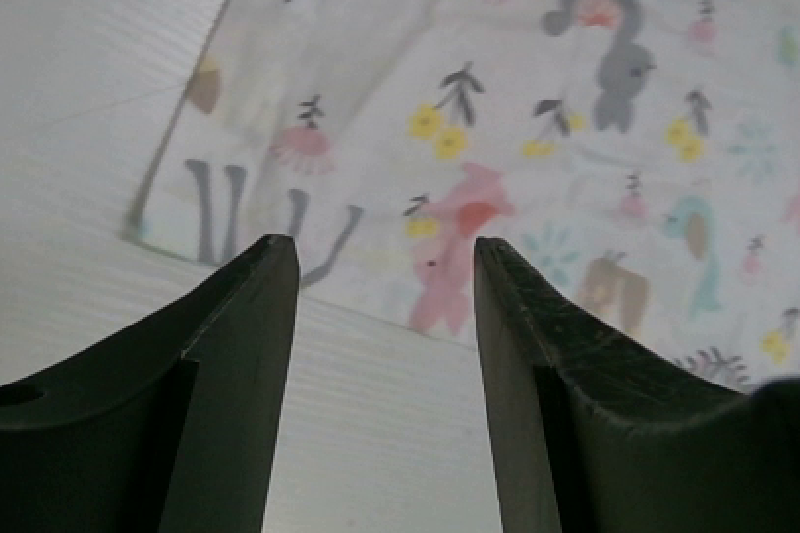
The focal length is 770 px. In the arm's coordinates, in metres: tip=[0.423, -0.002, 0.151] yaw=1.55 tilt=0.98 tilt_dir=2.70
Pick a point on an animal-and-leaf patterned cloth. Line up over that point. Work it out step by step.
Animal-and-leaf patterned cloth: at (569, 2)
Where the gripper would land: (186, 205)
Gap right in the picture ≈ 0.170 m
Gap up in the picture ≈ 0.084 m
Picture right, in the arm's axes = (cos(yaw), sin(yaw)) = (cos(1.55), sin(1.55)) = (0.021, 1.000)
Picture up, in the arm's axes = (-sin(yaw), cos(yaw)) = (-1.000, 0.021)
Move = gap right × picture right + gap up × picture up = 0.170 × (0.021, 1.000) + 0.084 × (-1.000, 0.021) = (-0.080, 0.172) m
Goal = tip + move = (0.423, -0.002) + (-0.080, 0.172) = (0.343, 0.170) m
Length of the move = √((-0.080)² + 0.172²) = 0.190 m
Lined up before moving (within 0.02 m)? 0.190 ≥ 0.02, so no
